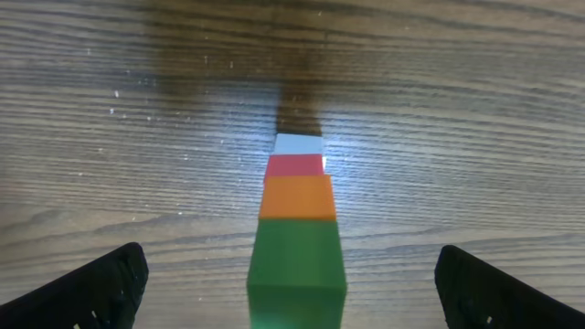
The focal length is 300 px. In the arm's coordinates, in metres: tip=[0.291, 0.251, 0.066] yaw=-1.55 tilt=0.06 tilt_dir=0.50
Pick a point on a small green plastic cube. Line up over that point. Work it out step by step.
Small green plastic cube: at (297, 260)
Going straight down, the gripper lands at: (292, 259)
Gap right in the image ≈ 0.002 m
Gap up in the image ≈ 0.011 m
Image right, in the arm's axes = (cos(yaw), sin(yaw)) = (cos(-1.55), sin(-1.55)) = (0.021, -1.000)
Image up, in the arm's axes = (-sin(yaw), cos(yaw)) = (1.000, 0.021)
Move = gap right × image right + gap up × image up = 0.002 × (0.021, -1.000) + 0.011 × (1.000, 0.021) = (0.011, -0.002) m
Target = tip + move = (0.291, 0.251) + (0.011, -0.002) = (0.302, 0.249) m
Length of the move = √(0.011² + (-0.002)²) = 0.011 m
Lined up before moving (within 0.02 m)? 0.011 < 0.02, so yes
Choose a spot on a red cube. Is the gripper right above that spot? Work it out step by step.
Red cube: at (296, 164)
Going straight down, the gripper lands at: (292, 259)
Gap right in the image ≈ 0.000 m
Gap up in the image ≈ 0.017 m
Image right, in the arm's axes = (cos(yaw), sin(yaw)) = (cos(-1.55), sin(-1.55)) = (0.021, -1.000)
Image up, in the arm's axes = (-sin(yaw), cos(yaw)) = (1.000, 0.021)
Move = gap right × image right + gap up × image up = 0.000 × (0.021, -1.000) + 0.017 × (1.000, 0.021) = (0.017, 0.000) m
Target = tip + move = (0.291, 0.251) + (0.017, 0.000) = (0.308, 0.251) m
Length of the move = √(0.017² + 0.000²) = 0.017 m
Lined up (within 0.02 m)? 0.017 < 0.02, so yes
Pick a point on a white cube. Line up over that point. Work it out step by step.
White cube: at (299, 144)
Going straight down, the gripper lands at: (292, 259)
Gap right in the image ≈ 0.000 m
Gap up in the image ≈ 0.013 m
Image right, in the arm's axes = (cos(yaw), sin(yaw)) = (cos(-1.55), sin(-1.55)) = (0.021, -1.000)
Image up, in the arm's axes = (-sin(yaw), cos(yaw)) = (1.000, 0.021)
Move = gap right × image right + gap up × image up = 0.000 × (0.021, -1.000) + 0.013 × (1.000, 0.021) = (0.013, 0.000) m
Target = tip + move = (0.291, 0.251) + (0.013, 0.000) = (0.304, 0.251) m
Length of the move = √(0.013² + 0.000²) = 0.013 m
Lined up before moving (within 0.02 m)? 0.013 < 0.02, so yes
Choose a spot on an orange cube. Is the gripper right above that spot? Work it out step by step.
Orange cube: at (297, 197)
Going straight down, the gripper lands at: (292, 259)
Gap right in the image ≈ 0.001 m
Gap up in the image ≈ 0.015 m
Image right, in the arm's axes = (cos(yaw), sin(yaw)) = (cos(-1.55), sin(-1.55)) = (0.021, -1.000)
Image up, in the arm's axes = (-sin(yaw), cos(yaw)) = (1.000, 0.021)
Move = gap right × image right + gap up × image up = 0.001 × (0.021, -1.000) + 0.015 × (1.000, 0.021) = (0.015, -0.001) m
Target = tip + move = (0.291, 0.251) + (0.015, -0.001) = (0.306, 0.250) m
Length of the move = √(0.015² + (-0.001)²) = 0.015 m
Lined up (within 0.02 m)? 0.015 < 0.02, so yes
